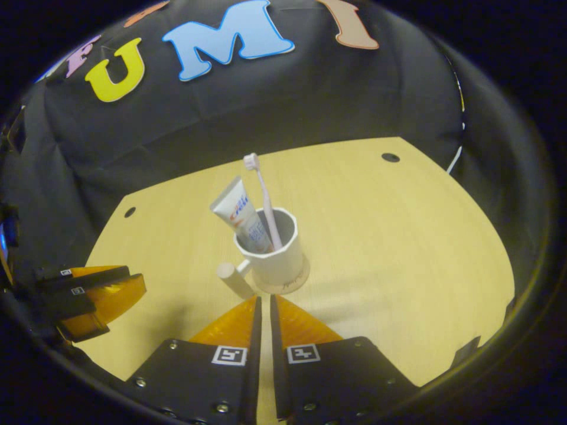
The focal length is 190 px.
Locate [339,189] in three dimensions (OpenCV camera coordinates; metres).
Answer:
(0.130, -0.061, 0.421)

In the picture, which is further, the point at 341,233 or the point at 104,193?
the point at 104,193

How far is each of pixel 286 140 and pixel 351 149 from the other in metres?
0.21

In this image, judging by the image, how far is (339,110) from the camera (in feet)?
1.61

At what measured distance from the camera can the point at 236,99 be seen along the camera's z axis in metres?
0.44

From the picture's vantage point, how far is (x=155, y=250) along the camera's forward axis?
1.222 ft

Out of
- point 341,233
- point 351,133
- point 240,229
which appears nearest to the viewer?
point 240,229

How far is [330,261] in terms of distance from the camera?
297mm

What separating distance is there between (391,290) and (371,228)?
135 mm

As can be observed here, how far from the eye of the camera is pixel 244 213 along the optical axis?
0.554 ft

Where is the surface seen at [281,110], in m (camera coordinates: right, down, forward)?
(0.001, -0.336, 0.482)

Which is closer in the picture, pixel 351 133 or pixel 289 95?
pixel 289 95

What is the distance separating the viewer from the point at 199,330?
0.740ft

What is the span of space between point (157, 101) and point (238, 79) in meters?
0.27

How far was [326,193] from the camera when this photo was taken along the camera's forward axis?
417 millimetres

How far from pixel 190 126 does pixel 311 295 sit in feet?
1.97

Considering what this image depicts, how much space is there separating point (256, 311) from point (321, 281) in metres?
0.18

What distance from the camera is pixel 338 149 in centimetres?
55.0

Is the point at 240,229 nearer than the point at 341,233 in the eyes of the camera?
Yes

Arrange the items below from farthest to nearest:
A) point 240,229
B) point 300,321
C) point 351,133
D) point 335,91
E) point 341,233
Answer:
point 351,133, point 335,91, point 341,233, point 240,229, point 300,321

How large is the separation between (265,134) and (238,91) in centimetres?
17.7

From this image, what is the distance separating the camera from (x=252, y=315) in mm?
108

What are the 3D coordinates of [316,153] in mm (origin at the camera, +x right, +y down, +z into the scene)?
(105, -206, 554)
